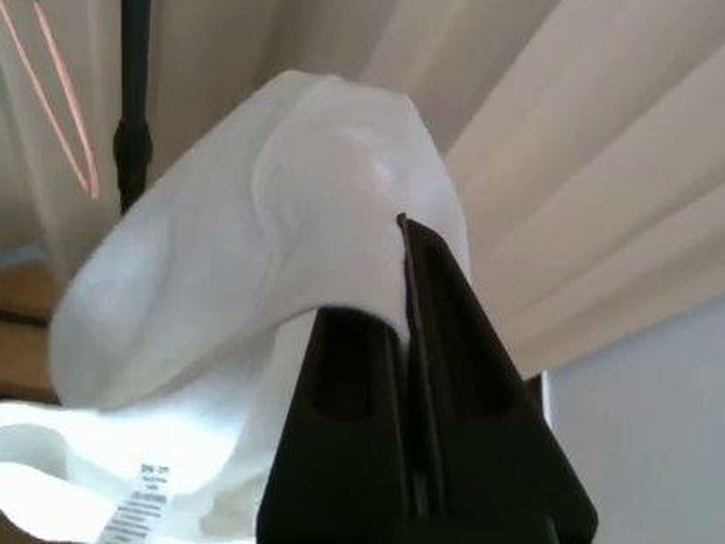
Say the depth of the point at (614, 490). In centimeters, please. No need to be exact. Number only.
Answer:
117
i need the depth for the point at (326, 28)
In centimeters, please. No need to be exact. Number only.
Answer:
64
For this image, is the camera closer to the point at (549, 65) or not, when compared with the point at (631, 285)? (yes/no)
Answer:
Yes.
